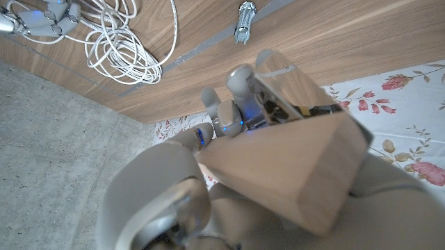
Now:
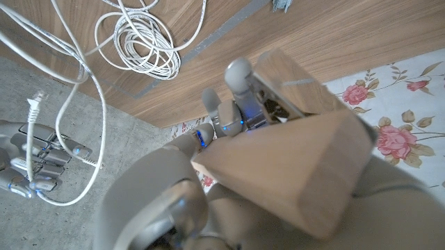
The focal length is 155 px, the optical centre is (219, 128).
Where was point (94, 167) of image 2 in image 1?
[77, 161]
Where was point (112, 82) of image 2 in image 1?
[96, 81]
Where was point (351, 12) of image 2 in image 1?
[294, 47]
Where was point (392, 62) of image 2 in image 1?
[330, 84]
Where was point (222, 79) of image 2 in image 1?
[200, 86]
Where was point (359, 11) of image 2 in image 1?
[300, 48]
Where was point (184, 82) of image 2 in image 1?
[166, 86]
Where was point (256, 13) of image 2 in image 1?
[224, 41]
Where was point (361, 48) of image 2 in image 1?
[306, 72]
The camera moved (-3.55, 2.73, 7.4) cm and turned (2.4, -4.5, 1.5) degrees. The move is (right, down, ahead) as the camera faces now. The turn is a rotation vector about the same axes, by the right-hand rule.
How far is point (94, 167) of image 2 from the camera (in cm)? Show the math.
Match in image 1: (77, 161)
Lens distortion: small
With the camera's turn undone = (77, 161) rotated by (-2.4, 4.5, -1.5) degrees = (98, 169)
Parallax in x = 98 - 94 = 4 px, too small to triangulate
Estimated depth ≈ 71.6 cm
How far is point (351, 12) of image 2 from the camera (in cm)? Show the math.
Match in image 1: (294, 47)
Lens distortion: small, but non-square pixels can throw off triangulation
Estimated depth ≈ 26.8 cm
